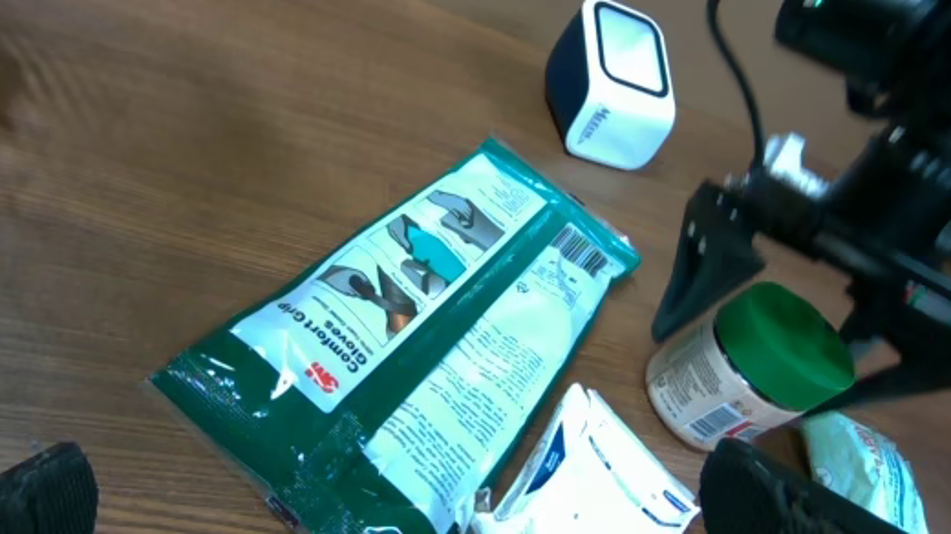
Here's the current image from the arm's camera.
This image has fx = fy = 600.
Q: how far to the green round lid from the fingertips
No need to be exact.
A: 277 mm
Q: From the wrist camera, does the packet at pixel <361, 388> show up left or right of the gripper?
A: left
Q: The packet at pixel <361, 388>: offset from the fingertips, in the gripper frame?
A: left 18 mm; down 98 mm; forward 148 mm
